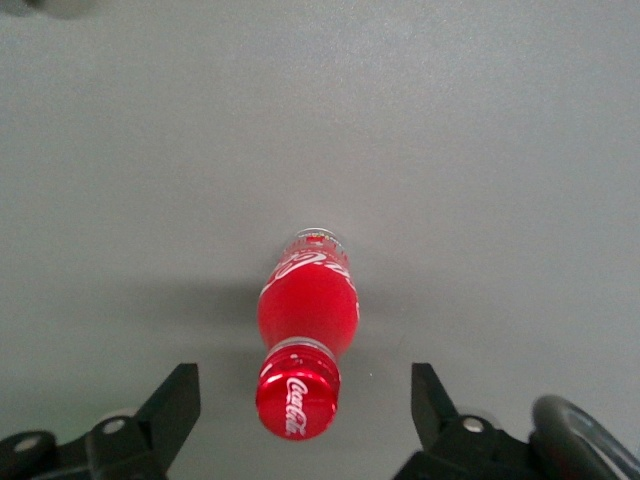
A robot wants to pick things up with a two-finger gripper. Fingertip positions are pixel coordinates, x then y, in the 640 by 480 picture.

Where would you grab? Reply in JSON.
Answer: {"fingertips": [[237, 335], [365, 343]]}

